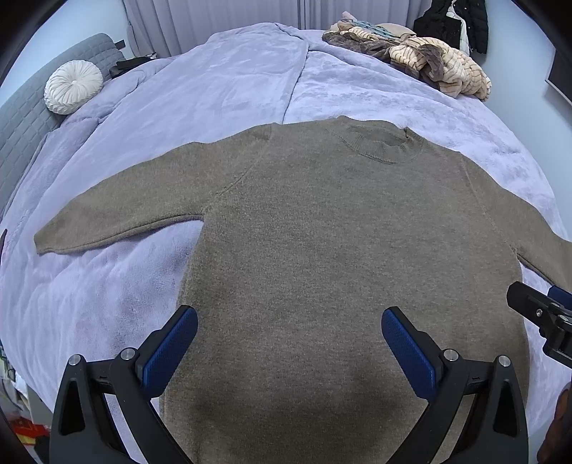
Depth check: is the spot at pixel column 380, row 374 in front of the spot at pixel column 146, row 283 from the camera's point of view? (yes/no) Yes
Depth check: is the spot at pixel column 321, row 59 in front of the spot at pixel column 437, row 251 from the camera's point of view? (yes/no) No
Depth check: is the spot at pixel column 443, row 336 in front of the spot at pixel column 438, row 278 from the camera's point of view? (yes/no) Yes
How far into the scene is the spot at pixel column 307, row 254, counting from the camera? Approx. 8.2 inches
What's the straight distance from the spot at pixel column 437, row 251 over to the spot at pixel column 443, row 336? Approx. 3.6 inches
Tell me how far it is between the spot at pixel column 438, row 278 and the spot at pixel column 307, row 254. Approx. 5.5 inches
